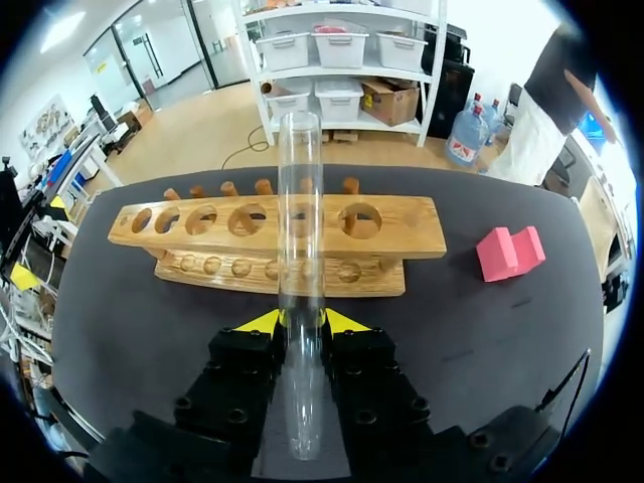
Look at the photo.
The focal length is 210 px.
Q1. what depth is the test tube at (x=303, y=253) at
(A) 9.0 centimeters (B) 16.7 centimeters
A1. A

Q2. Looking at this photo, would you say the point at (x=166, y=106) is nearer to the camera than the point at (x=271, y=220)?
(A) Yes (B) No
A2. B

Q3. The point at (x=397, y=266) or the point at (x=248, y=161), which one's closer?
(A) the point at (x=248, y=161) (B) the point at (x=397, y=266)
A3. B

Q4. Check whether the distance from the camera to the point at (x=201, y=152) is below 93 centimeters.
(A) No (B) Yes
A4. A

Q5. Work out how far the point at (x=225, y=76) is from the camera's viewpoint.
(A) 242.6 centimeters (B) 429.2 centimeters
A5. A

